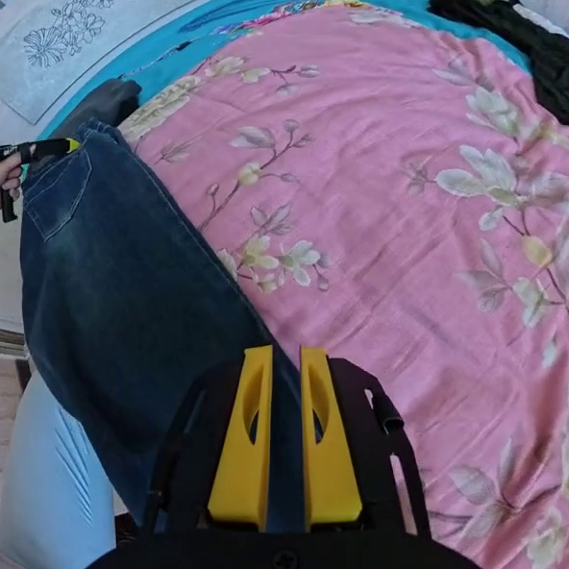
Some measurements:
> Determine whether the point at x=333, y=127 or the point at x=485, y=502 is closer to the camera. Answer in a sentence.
Pretty sure it's the point at x=485, y=502.
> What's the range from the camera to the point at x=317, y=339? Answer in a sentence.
It's 19.7 cm away.
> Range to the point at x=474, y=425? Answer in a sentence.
I'd say 15.2 cm.
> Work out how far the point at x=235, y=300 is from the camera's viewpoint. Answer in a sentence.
The depth is 20.6 cm.
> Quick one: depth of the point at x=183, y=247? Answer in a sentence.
I'd say 23.0 cm.
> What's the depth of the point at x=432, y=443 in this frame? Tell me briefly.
15.5 cm, roughly.
